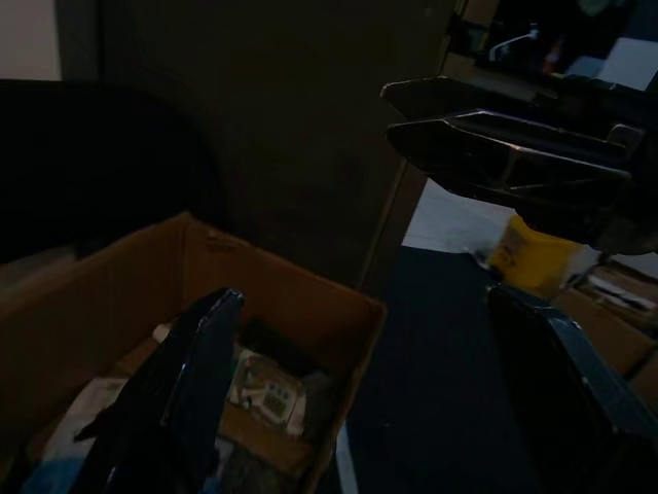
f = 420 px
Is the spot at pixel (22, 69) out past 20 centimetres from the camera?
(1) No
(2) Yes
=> 2
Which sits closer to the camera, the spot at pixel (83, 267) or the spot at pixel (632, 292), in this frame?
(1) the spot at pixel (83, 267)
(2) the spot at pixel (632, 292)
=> 1
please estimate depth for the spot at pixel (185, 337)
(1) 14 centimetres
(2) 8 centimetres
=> 2
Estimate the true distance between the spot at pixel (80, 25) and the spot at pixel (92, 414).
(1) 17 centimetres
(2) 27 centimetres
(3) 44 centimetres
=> 3
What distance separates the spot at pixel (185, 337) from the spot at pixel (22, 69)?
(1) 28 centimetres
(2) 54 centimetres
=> 2
